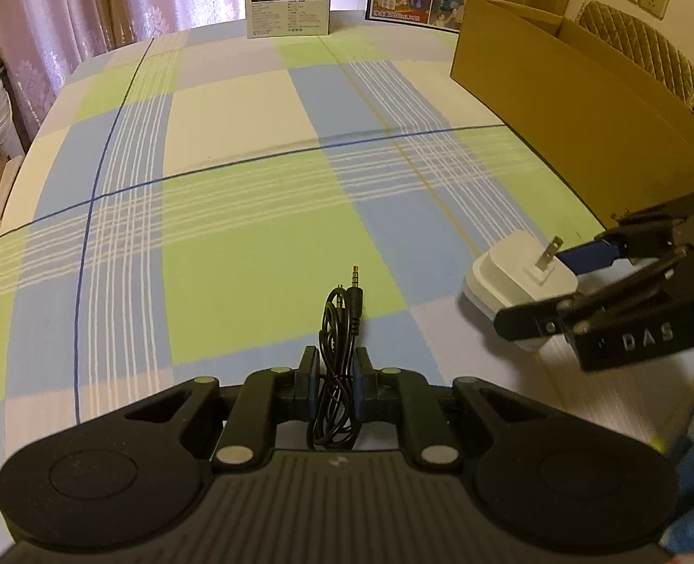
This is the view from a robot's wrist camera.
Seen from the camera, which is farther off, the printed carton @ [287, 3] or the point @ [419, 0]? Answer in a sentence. The farther one is the point @ [419, 0].
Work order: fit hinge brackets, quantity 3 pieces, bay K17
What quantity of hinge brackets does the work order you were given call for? 3 pieces
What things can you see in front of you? I can see a bundled black cable, a white plug adapter, a cardboard box, some printed items, a checked tablecloth and black gripper parts.
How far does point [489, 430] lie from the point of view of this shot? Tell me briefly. 6.8 cm from the camera.
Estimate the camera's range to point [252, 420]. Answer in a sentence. It's about 7.4 cm away.
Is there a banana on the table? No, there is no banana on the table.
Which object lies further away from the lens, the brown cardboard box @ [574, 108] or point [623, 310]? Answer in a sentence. I think the brown cardboard box @ [574, 108].
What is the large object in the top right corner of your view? A brown cardboard box
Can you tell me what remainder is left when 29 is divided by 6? 5
